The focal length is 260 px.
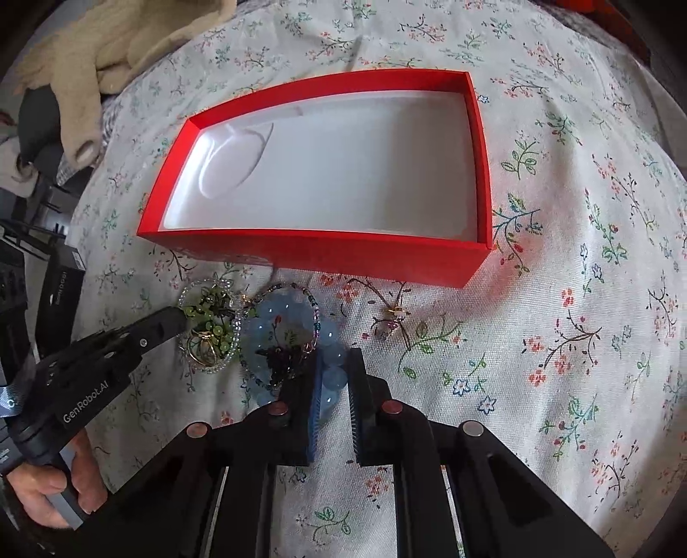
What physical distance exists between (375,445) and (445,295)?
0.267ft

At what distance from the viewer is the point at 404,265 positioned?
100 mm

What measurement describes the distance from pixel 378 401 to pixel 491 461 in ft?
0.139

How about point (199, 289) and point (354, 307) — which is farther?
point (199, 289)

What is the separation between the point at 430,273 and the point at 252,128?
0.139m

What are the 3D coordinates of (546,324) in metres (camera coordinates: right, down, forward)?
(0.107, 0.017, 0.103)

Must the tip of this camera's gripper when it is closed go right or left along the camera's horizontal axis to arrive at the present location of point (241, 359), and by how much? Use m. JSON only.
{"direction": "left", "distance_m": 0.058}

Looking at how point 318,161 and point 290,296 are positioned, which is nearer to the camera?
point 318,161

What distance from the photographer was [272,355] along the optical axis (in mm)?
140

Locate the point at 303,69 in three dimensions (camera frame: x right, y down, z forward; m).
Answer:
(-0.035, -0.235, 0.206)

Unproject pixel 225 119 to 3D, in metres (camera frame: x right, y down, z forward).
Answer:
(-0.075, -0.115, 0.140)

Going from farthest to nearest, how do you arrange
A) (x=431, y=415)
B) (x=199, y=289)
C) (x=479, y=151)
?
(x=199, y=289), (x=431, y=415), (x=479, y=151)

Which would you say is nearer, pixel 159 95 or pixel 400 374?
pixel 400 374

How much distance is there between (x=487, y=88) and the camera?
0.134 metres

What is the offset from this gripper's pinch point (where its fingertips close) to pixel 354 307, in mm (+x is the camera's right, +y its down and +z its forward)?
(8, -28, 3)

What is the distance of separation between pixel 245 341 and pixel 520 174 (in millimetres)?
196

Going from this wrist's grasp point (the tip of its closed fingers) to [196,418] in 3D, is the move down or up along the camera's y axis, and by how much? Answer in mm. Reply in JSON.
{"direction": "down", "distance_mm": 52}

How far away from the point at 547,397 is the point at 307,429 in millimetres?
123

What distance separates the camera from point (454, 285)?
0.115 metres

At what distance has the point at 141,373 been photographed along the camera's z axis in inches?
6.75

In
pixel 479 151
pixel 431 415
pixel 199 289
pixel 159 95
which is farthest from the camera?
pixel 159 95

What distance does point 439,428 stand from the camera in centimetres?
7.0

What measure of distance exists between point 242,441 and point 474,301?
114 mm

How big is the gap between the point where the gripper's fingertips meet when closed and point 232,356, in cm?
7.1

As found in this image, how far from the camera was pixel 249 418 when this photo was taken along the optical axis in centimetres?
7.2

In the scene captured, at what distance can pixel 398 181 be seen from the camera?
9.7cm

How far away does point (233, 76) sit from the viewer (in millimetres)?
251
